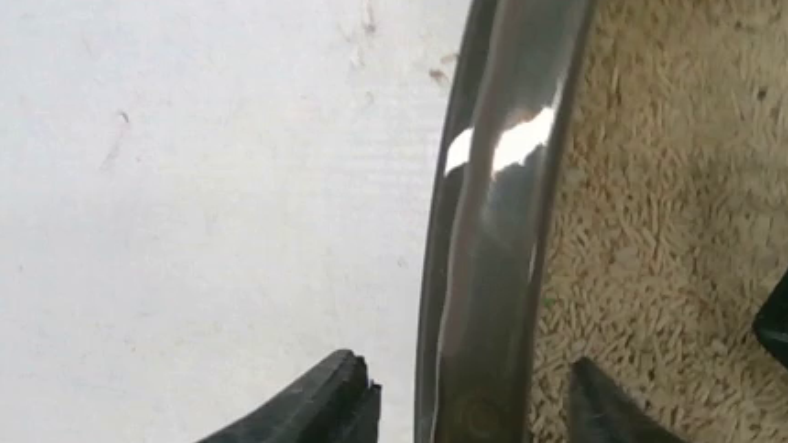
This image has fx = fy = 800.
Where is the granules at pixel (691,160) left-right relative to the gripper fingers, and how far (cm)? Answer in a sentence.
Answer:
Compared with the fingertips, the granules at pixel (691,160) sits off to the side by 5.7 cm to the right.
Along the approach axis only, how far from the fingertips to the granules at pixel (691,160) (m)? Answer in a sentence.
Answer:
Moving straight along its axis, the tool tip reaches the level of the granules at pixel (691,160) after 0.077 m.
